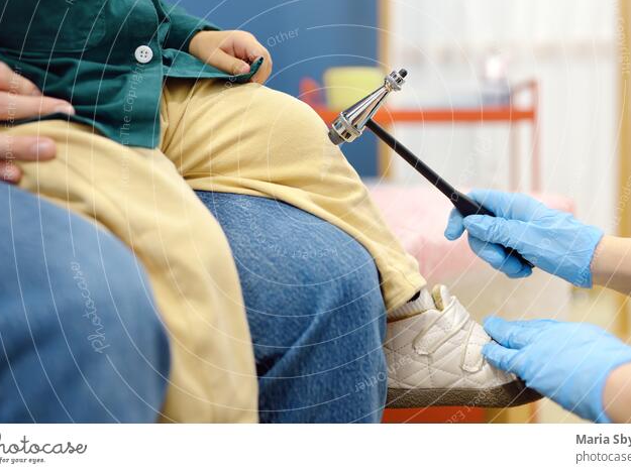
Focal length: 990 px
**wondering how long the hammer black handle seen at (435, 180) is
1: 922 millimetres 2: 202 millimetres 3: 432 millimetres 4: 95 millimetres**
2: 202 millimetres

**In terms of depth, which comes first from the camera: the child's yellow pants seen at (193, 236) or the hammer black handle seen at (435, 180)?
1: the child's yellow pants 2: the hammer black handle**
1: the child's yellow pants

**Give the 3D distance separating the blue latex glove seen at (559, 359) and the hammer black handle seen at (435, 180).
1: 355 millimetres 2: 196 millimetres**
2: 196 millimetres

